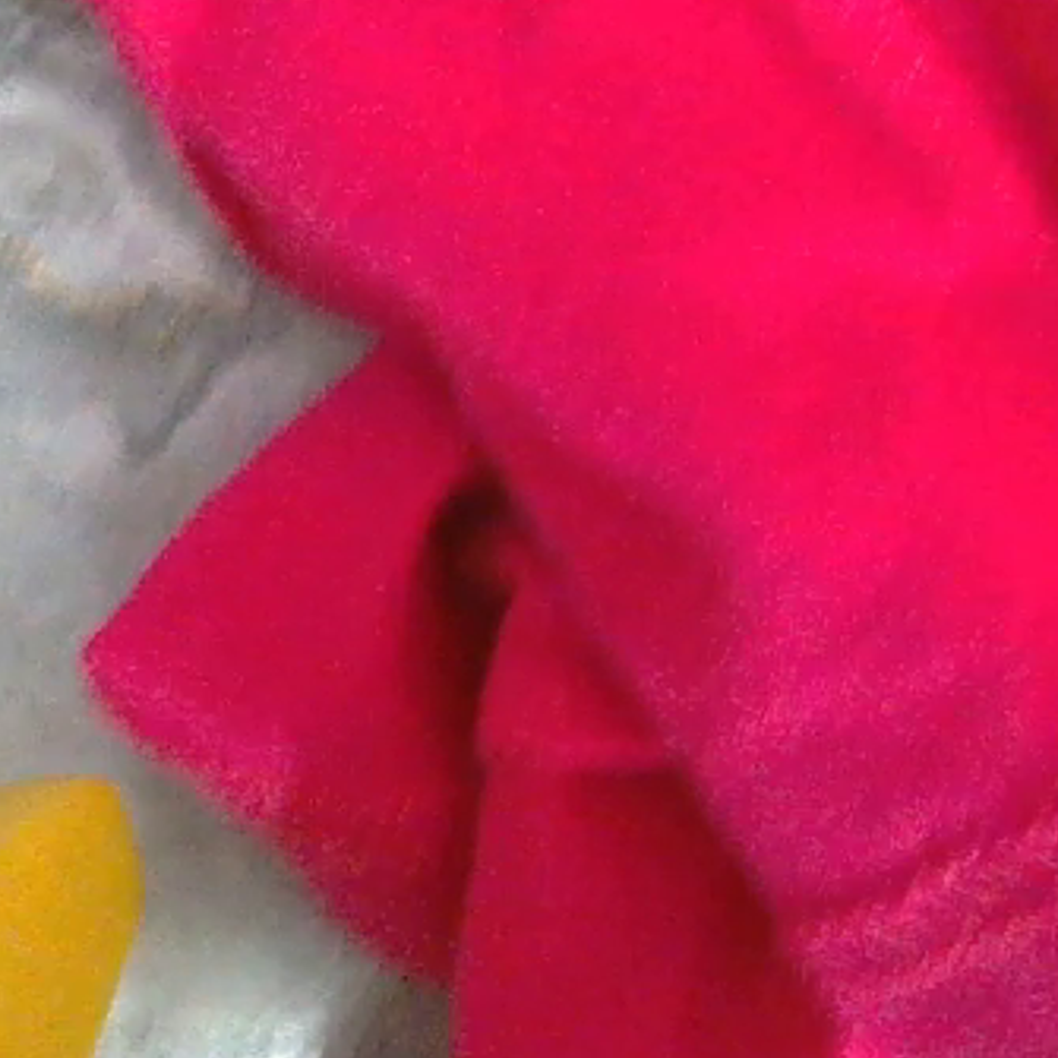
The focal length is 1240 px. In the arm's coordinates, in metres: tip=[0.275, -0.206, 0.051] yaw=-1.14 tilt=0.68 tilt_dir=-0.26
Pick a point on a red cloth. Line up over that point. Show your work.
Red cloth: pixel (949, 633)
Spot straight below the gripper: (734, 850)
Error right in the picture ≈ 0.011 m
Error up in the picture ≈ 0.017 m
Picture right, in the arm's axes = (cos(yaw), sin(yaw)) = (cos(-1.14), sin(-1.14)) = (0.418, -0.909)
Picture up, in the arm's axes = (-sin(yaw), cos(yaw)) = (0.909, 0.418)
Move = error right · picture right + error up · picture up = 0.011 · (0.418, -0.909) + 0.017 · (0.909, 0.418) = (0.020, -0.003) m
Goal = tip + move = (0.275, -0.206) + (0.020, -0.003) = (0.295, -0.209) m
Distance to move = √(0.020² + (-0.003)²) = 0.02022 m
Lined up before moving (within 0.02 m)? 0.02022 ≥ 0.02, so no
